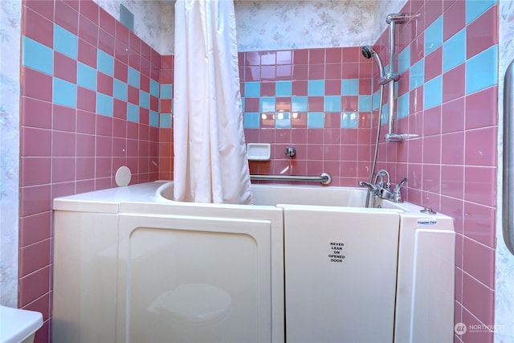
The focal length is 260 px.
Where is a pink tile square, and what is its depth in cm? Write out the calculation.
Pixel: (482, 32)
Opposite edges: (467, 58), (497, 6)
Size in the image = √((497 − 467)² + (58 − 6)²) = 60 px
Physical size ≈ 15.8 cm
Depth = focal length × physical size ÷ size in the image = 260 × 15.8 ÷ 60 = 68.5 cm
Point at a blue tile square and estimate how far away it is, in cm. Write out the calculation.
Pixel: (482, 70)
Opposite edges: (467, 94), (495, 45)
Size in the image = √((495 − 467)² + (94 − 45)²) = 56 px
Physical size ≈ 15.1 cm
Depth = focal length × physical size ÷ size in the image = 260 × 15.1 ÷ 56 = 70.1 cm
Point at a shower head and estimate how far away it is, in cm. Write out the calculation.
Pixel: (373, 54)
Opposite edges: (365, 45), (384, 74)
Size in the image = √((384 − 365)² + (74 − 45)²) = 35 px
Physical size ≈ 16.2 cm
Depth = focal length × physical size ÷ size in the image = 260 × 16.2 ÷ 35 = 120.3 cm
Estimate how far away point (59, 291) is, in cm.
88.2
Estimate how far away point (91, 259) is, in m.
0.854
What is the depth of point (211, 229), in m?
0.795
